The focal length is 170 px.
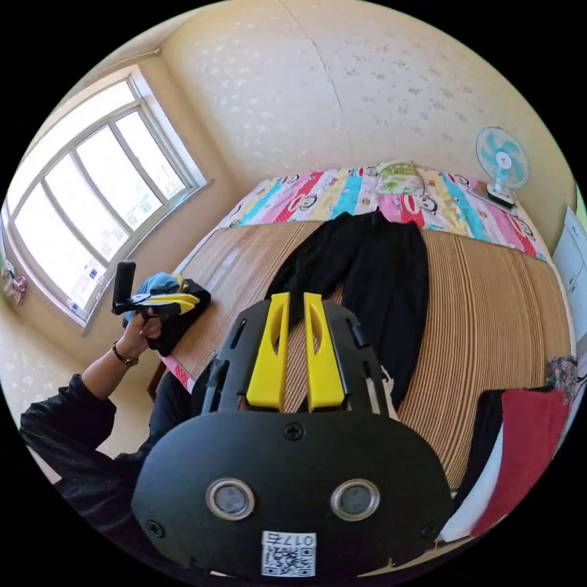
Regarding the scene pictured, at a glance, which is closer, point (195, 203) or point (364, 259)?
point (364, 259)

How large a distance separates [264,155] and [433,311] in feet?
5.925

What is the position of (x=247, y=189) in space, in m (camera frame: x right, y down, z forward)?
(-0.543, -1.280, 1.713)

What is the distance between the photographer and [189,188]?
4.850ft

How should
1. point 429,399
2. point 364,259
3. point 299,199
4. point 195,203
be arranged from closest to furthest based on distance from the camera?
1. point 429,399
2. point 364,259
3. point 299,199
4. point 195,203

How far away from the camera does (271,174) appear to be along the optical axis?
1.458 metres

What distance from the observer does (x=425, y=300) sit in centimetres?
40.9

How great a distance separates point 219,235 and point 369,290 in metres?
1.104

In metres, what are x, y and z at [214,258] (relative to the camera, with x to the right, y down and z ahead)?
(-0.486, -0.247, 0.954)

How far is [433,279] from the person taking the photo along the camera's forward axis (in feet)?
1.449

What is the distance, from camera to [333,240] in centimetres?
65.9

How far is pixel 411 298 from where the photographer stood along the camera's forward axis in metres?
0.428

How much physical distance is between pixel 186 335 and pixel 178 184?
178.1 centimetres

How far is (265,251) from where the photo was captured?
2.629 ft

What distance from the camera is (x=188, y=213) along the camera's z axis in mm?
1395

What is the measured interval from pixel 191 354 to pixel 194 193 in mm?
1623

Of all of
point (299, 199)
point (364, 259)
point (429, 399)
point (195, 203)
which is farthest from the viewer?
point (195, 203)

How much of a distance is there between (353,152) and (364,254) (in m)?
1.087

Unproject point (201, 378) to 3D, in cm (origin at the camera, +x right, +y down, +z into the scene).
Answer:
(-30.9, 26.4, 48.4)

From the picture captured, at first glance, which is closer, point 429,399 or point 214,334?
point 429,399

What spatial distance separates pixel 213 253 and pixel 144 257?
2.896 feet

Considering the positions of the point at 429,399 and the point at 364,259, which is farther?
the point at 364,259

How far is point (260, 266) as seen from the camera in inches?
29.28
